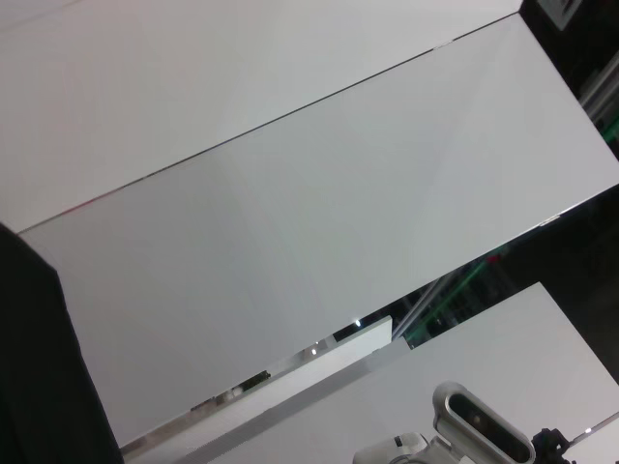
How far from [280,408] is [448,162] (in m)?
2.40

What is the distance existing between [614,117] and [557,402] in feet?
6.03

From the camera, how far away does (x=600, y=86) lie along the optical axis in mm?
2684

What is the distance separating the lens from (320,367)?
3071 millimetres

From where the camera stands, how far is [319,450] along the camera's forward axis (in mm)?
1517

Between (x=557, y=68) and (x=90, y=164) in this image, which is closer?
(x=90, y=164)

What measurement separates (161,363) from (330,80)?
0.57 meters

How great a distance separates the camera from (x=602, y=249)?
4185mm

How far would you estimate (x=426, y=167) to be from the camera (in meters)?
1.08

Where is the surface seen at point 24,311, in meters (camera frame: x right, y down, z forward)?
(-0.355, 0.098, 0.760)

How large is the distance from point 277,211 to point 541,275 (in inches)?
178.26

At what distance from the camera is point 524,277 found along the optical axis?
5.28m

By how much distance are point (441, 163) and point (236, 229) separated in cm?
39.4

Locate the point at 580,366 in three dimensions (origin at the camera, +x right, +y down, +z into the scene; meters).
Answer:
(0.748, 0.355, 1.604)

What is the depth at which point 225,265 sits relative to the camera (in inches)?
39.48

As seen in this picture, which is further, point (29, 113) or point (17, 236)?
point (17, 236)

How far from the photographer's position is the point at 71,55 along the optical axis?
0.73 meters

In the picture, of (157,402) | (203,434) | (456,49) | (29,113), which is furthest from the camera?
(203,434)

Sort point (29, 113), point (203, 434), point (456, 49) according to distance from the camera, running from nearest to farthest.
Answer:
point (29, 113), point (456, 49), point (203, 434)

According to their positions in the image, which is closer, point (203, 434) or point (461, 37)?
point (461, 37)

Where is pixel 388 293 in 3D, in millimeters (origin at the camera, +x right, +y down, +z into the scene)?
(148, 101, 1020)

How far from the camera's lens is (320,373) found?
3.17 meters

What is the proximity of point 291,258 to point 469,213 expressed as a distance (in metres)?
0.33
